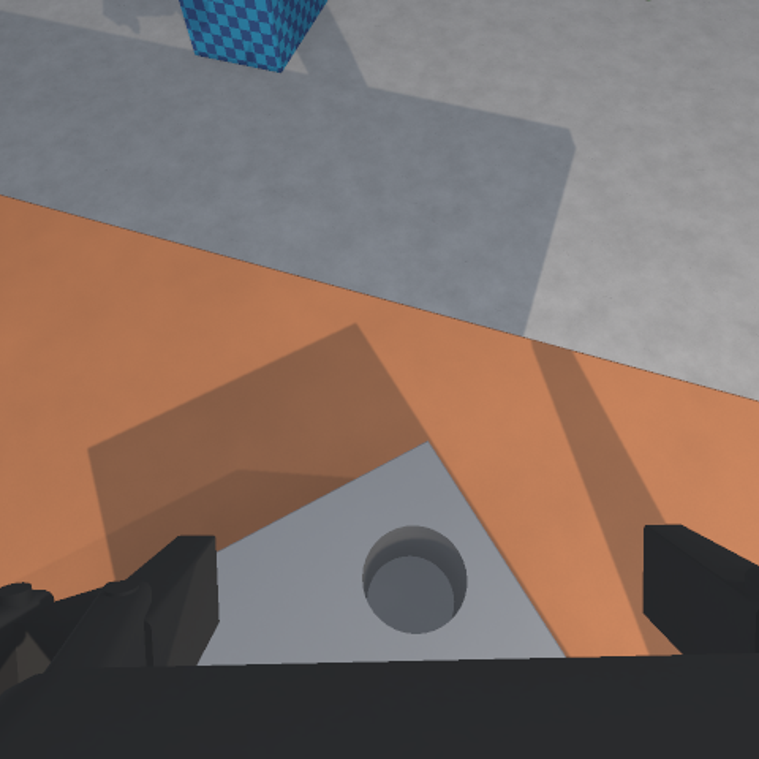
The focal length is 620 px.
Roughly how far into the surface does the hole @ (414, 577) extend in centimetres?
4.5
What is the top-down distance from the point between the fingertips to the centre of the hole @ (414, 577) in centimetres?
1.4
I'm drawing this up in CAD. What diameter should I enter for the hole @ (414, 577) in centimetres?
3.3
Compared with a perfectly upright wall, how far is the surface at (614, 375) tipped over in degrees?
90
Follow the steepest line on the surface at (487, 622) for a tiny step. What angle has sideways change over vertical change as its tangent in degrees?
90
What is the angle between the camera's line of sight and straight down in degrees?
28
